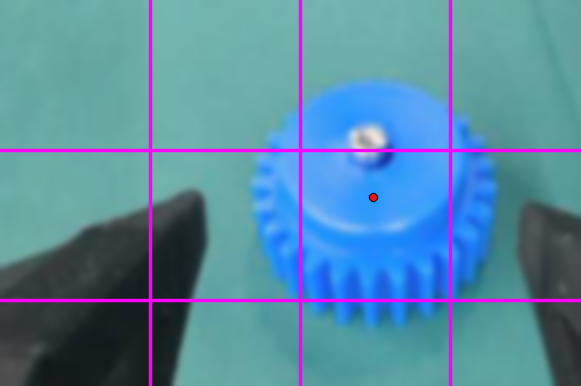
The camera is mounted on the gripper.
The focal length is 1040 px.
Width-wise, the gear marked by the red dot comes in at 76 mm.
